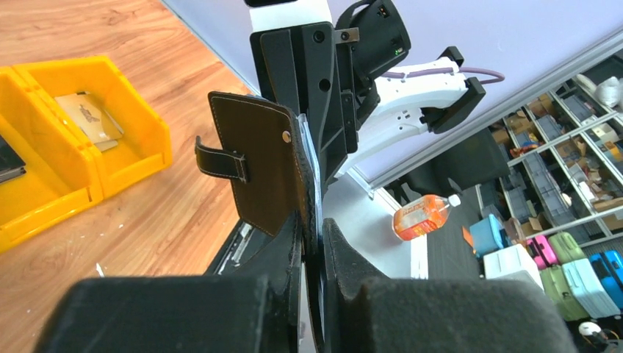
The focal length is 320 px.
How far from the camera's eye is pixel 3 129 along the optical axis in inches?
15.67

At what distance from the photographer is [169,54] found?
0.667 m

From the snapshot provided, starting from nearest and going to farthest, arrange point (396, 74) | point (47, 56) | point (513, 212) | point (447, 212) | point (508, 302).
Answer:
1. point (508, 302)
2. point (396, 74)
3. point (47, 56)
4. point (447, 212)
5. point (513, 212)

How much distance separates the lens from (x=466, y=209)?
14.453ft

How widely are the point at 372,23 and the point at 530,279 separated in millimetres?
3614

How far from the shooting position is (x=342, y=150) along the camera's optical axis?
0.835 ft

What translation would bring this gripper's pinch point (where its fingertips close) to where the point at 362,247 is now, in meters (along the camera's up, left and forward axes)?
(-0.156, -0.118, 0.669)

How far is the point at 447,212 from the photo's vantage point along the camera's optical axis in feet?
2.950

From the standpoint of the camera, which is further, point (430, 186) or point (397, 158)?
point (430, 186)

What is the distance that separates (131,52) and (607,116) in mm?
5545

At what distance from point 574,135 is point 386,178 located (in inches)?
190.04

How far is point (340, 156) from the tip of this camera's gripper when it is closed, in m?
0.113

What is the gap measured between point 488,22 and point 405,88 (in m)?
0.420

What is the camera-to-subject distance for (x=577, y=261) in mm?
3306

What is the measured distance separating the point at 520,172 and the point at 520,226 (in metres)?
1.081

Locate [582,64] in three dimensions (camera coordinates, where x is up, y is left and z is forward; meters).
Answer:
(0.246, -0.565, 0.668)

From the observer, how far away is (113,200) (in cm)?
45.1

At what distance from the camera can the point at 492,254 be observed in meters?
3.617

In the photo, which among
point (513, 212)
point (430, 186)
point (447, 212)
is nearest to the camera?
point (447, 212)

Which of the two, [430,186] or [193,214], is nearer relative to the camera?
[193,214]

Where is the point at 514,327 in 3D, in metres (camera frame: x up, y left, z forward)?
(-0.015, -0.020, 0.031)

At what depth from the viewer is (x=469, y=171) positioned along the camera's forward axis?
2.443 meters

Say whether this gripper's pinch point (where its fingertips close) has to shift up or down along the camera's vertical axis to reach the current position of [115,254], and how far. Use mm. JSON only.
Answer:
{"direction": "down", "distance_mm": 81}

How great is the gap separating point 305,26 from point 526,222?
191.14 inches

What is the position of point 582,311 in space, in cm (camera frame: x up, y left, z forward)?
(-132.0, -266.0, 314.4)

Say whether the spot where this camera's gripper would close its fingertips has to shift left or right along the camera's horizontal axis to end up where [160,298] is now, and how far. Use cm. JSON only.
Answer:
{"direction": "left", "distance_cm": 1.6}

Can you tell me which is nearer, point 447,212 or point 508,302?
point 508,302
